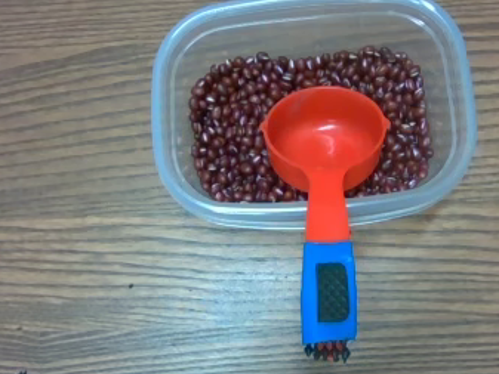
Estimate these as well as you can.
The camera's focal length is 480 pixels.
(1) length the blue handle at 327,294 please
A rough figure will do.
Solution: 42 mm
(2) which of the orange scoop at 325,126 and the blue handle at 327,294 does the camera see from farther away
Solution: the orange scoop
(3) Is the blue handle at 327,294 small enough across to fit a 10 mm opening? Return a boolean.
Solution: false
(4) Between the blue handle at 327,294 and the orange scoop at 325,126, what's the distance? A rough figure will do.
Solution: 122 mm
